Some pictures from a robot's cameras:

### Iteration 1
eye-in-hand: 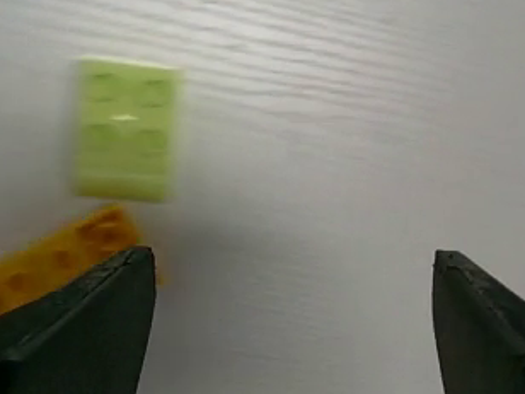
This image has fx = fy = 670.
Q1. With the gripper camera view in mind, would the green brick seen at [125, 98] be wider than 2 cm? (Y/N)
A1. Y


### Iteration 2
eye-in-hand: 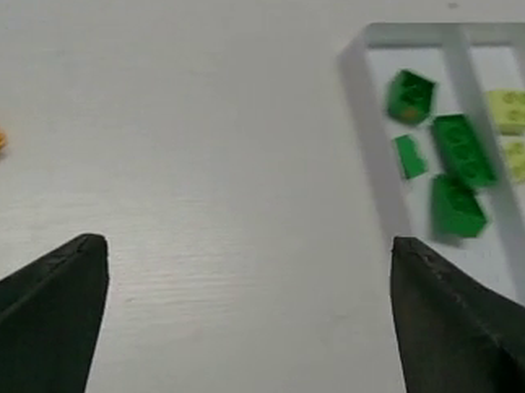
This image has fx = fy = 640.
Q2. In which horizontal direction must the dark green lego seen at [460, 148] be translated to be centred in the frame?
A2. left

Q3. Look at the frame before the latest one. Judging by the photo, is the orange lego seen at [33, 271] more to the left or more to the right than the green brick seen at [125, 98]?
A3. left

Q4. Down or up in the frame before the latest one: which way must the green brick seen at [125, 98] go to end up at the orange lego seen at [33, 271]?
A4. down

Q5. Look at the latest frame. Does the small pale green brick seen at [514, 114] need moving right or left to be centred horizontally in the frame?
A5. left

